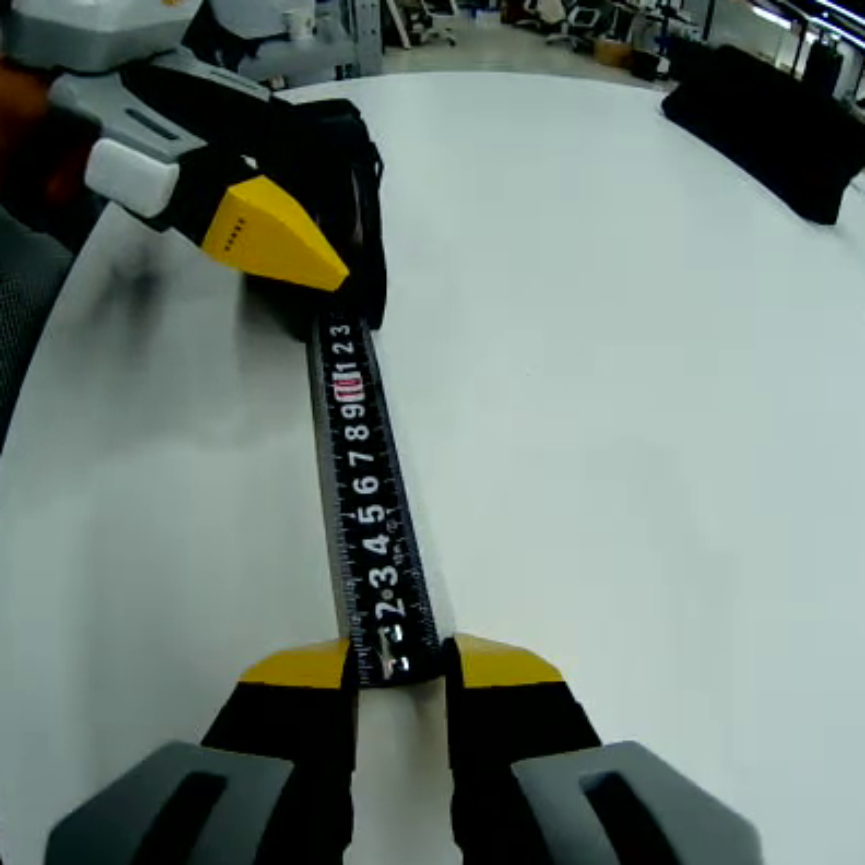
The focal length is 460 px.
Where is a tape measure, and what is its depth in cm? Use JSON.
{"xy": [376, 562], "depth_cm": 12.5}
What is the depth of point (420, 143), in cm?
30.0
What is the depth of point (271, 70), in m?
0.77
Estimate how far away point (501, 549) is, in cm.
14.0
